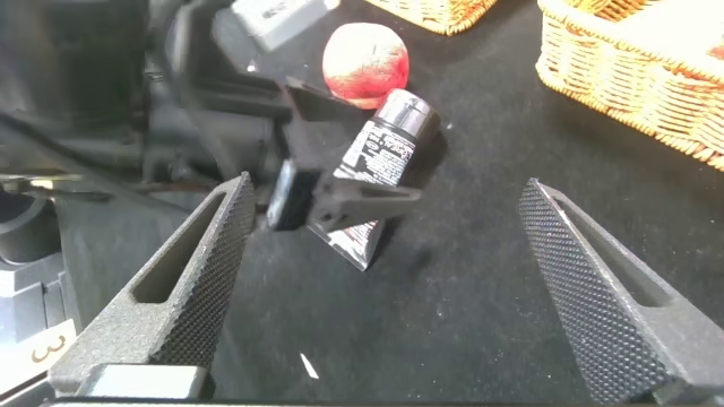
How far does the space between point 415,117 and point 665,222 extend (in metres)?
0.164

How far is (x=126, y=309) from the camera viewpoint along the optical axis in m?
0.083

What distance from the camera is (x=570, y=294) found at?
3.94 inches

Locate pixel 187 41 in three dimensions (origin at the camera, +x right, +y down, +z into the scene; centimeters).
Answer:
(-7.7, -7.4, 16.2)

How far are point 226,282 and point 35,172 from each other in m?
0.127

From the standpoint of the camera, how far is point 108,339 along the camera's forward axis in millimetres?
77

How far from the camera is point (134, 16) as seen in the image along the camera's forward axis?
0.131 meters

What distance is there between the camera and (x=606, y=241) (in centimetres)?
9.5

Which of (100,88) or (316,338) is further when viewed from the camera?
(316,338)

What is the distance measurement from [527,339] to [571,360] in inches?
0.92

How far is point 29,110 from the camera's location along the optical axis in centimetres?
14.5

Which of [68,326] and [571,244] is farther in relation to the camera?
[68,326]

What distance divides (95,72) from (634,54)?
259 mm

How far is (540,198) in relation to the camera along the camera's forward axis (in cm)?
11.8

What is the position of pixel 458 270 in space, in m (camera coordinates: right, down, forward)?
(0.066, 0.042, 0.245)

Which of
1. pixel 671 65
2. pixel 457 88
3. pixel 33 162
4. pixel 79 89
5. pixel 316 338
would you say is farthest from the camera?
pixel 457 88

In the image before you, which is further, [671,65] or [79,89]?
[671,65]

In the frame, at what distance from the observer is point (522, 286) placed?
8.85 inches

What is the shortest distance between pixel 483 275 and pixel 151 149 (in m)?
0.206

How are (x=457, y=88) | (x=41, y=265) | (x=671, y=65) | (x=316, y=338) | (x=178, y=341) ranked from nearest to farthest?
(x=178, y=341), (x=671, y=65), (x=316, y=338), (x=457, y=88), (x=41, y=265)

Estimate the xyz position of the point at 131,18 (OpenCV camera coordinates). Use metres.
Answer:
(-0.082, -0.068, 0.130)

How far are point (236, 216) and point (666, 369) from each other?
0.115 m

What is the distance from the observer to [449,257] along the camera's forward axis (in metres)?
0.251
